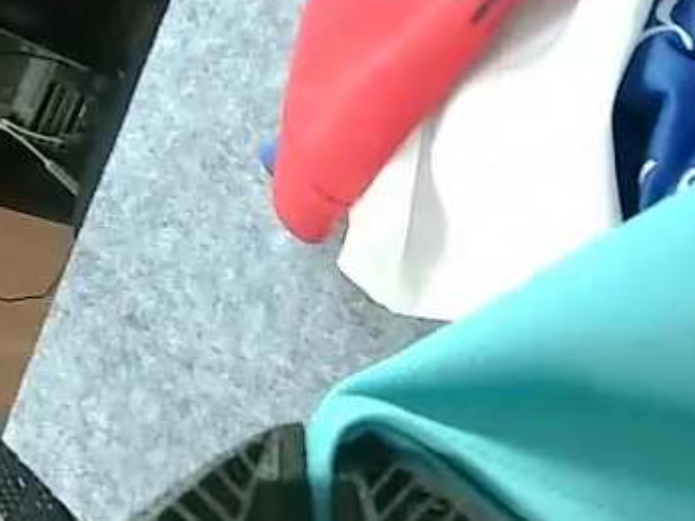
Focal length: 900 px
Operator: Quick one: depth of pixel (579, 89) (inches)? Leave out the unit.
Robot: 8.3
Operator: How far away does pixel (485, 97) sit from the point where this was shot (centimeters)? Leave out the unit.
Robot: 23.7
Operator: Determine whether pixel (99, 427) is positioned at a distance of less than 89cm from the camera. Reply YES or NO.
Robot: YES
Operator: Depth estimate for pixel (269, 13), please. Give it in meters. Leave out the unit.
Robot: 0.346
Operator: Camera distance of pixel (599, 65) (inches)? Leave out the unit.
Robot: 8.2
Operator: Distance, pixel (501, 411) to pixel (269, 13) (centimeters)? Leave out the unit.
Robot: 25.1
